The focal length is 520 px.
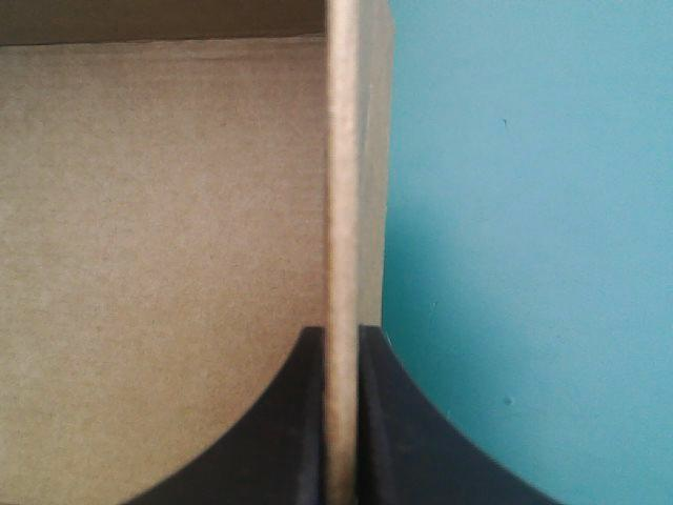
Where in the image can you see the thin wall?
(343,158)

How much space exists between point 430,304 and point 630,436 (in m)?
0.13

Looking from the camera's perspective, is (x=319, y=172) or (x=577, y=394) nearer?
(x=319, y=172)

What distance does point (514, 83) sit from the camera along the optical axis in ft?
1.10

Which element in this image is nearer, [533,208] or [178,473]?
[178,473]

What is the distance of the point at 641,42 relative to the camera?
1.068 feet

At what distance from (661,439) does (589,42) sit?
0.779 feet

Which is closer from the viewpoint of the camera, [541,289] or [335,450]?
[335,450]

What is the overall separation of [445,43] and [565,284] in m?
0.17

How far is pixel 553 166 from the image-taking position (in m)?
0.32

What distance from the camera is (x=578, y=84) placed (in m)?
0.33

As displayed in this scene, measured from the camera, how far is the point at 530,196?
321 mm

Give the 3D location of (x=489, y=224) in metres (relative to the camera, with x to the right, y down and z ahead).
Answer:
(0.096, -0.002, 0.323)

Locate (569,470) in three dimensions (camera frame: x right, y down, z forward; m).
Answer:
(0.128, 0.133, 0.288)

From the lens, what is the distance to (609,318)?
0.982ft

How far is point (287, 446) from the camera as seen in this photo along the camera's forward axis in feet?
0.24

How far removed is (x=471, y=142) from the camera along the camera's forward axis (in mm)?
335
